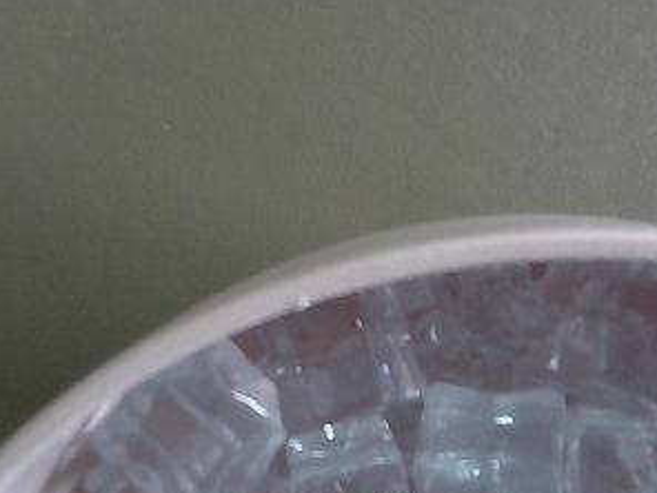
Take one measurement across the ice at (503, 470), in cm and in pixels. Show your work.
Actual size: about 2.3 cm
Edge pixels: (413, 465), (557, 474)
Size in pixels = sqrt((557 - 413)^2 + (474 - 465)^2) = 144 px
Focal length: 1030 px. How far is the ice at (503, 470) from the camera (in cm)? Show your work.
Depth = focal length * actual size / size in pixels = 1030 * 2.3 / 144 = 16.5 cm
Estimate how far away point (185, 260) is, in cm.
22.2
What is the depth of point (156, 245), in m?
0.221
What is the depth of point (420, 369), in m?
0.173
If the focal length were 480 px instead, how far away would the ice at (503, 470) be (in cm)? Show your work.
Depth = focal length * actual size / size in pixels = 480 * 2.3 / 144 = 7.7 cm
